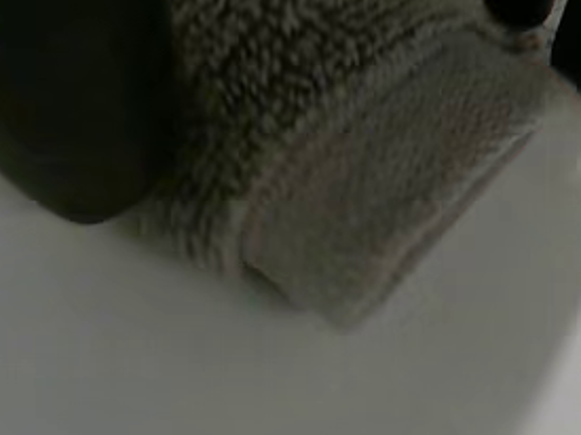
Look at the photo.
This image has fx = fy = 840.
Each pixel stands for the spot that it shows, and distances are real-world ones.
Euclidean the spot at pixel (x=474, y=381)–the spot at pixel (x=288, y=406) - 0.031 metres
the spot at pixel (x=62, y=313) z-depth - 0.108 metres
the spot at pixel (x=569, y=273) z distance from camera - 0.151 metres
